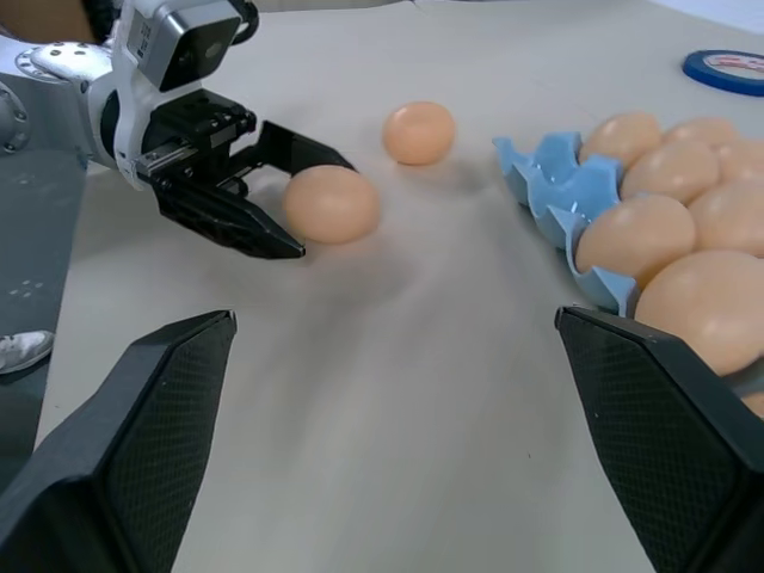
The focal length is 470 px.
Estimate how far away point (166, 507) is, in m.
0.07
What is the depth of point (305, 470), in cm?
16.6
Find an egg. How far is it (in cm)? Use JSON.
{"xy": [330, 199], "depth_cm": 24.3}
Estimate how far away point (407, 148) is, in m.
0.31
